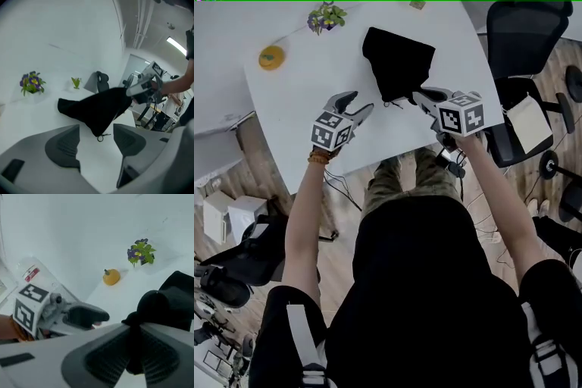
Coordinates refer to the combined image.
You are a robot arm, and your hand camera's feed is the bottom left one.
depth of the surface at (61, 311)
27.3 cm.
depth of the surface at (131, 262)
43.4 cm.
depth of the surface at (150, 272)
44.3 cm.
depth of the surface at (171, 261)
40.4 cm.
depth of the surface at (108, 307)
50.8 cm.
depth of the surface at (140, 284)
45.8 cm.
